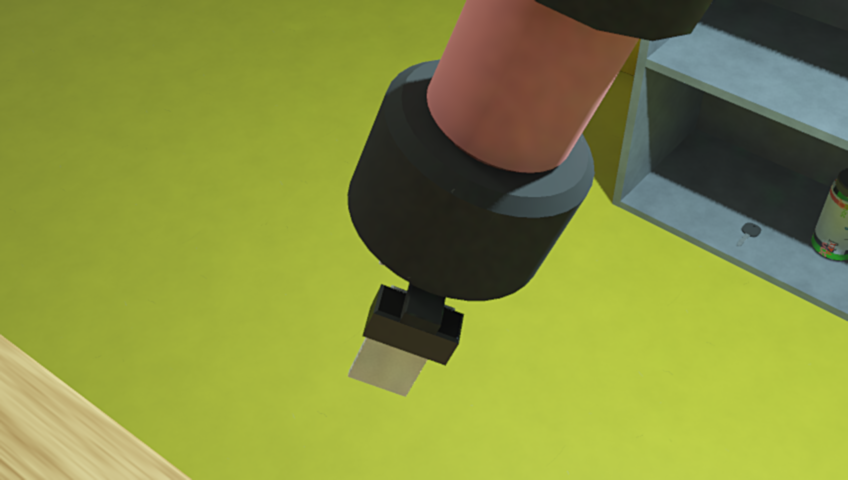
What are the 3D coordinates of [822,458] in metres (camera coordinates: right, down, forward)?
(0.499, 0.274, 1.192)

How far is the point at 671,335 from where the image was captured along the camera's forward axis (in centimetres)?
133.6

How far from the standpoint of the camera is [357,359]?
34.4 cm

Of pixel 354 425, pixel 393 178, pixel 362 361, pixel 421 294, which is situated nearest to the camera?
pixel 393 178

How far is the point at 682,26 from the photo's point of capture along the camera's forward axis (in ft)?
0.80

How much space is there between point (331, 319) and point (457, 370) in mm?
201

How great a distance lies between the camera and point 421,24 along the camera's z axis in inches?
75.61

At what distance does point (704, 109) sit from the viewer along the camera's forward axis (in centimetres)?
161.6

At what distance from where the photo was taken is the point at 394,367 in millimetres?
344

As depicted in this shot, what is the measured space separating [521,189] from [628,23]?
0.07m

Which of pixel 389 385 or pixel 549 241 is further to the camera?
pixel 389 385

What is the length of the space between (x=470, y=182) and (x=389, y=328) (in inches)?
2.45

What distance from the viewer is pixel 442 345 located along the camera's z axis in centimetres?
31.4

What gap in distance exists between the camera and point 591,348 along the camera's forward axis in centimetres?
132.1

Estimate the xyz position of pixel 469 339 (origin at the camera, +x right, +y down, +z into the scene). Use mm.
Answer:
(64, 140, 1334)

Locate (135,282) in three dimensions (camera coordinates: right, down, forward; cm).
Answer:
(-43.0, 6.3, 141.8)

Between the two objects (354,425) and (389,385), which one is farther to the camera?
(354,425)

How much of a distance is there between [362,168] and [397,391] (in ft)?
0.30

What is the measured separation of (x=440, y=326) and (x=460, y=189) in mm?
56

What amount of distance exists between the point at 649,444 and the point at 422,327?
3.193ft

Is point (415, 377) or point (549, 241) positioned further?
point (415, 377)

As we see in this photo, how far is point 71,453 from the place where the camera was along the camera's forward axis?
454 millimetres

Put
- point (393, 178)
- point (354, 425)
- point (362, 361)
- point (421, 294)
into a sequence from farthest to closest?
point (354, 425) → point (362, 361) → point (421, 294) → point (393, 178)
